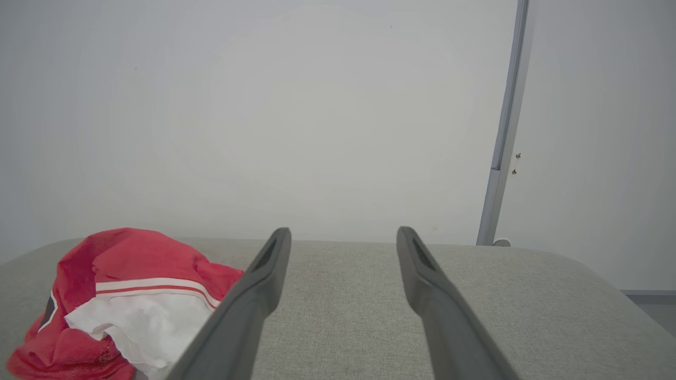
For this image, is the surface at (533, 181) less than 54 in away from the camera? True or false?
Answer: True.
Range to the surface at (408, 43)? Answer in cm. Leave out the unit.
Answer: 50.5
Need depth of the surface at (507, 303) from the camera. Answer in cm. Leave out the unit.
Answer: 32.2
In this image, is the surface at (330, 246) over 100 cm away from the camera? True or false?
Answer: False.
